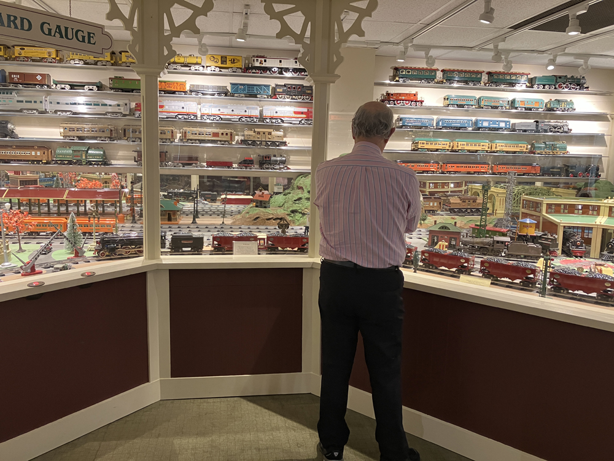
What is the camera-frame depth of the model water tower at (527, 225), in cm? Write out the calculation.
Edges: (518, 226), (535, 226)
Physical size parallel to the image plane ~ 10.6 cm
Size in pixels = 535 - 518 = 17 px
Focal length ~ 430 px
Distance from the camera = focal length * physical size / size in pixels = 430 * 10.6 / 17 = 268.1 cm
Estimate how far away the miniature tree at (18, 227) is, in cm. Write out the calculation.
Edges: (2, 211), (24, 251)
Physical size parallel to the image plane ~ 25.5 cm
Size in pixels = sqrt((24 - 2)**2 + (251 - 211)**2) = 46 px
Distance from the camera = focal length * physical size / size in pixels = 430 * 25.5 / 46 = 238.4 cm
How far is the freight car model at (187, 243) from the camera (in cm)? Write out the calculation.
Edges: (170, 242), (203, 242)
Physical size parallel to the image plane ~ 22.0 cm
Size in pixels = 203 - 170 = 33 px
Distance from the camera = focal length * physical size / size in pixels = 430 * 22.0 / 33 = 286.7 cm
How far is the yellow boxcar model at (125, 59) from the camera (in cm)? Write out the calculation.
Edges: (117, 60), (136, 60)
Physical size parallel to the image plane ~ 21.3 cm
Size in pixels = 136 - 117 = 19 px
Distance from the camera = focal length * physical size / size in pixels = 430 * 21.3 / 19 = 482.1 cm
